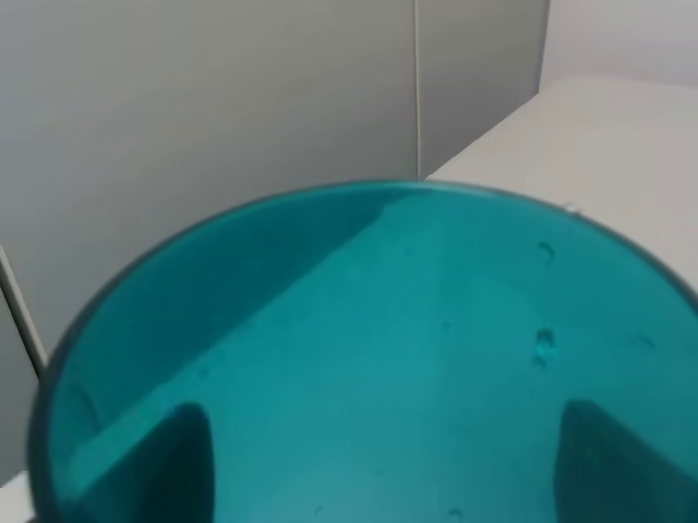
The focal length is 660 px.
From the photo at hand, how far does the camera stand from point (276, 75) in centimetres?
50.0

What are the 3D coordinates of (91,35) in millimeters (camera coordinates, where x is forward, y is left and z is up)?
(381, 146, 127)

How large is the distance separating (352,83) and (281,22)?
9.9cm

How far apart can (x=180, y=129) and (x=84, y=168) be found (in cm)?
7.3

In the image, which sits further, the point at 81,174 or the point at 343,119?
the point at 343,119

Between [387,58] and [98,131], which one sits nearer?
[98,131]

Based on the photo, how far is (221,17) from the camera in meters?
0.447

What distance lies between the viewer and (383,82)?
59.9 cm

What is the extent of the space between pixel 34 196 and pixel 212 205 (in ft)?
0.440

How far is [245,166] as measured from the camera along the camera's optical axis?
19.95 inches

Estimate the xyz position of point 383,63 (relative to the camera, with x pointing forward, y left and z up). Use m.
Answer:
(0.590, -0.032, 0.172)

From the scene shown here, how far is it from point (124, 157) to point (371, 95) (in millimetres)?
248

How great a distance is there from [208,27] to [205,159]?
0.293 ft

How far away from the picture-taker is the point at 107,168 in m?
0.417

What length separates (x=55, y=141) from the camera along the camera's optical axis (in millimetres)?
385

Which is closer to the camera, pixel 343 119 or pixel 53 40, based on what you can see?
pixel 53 40

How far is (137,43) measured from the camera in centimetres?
40.5

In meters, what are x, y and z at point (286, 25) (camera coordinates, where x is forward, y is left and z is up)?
(0.492, 0.045, 0.171)

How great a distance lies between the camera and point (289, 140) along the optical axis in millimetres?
533

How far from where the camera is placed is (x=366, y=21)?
0.557 m

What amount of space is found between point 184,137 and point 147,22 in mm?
79
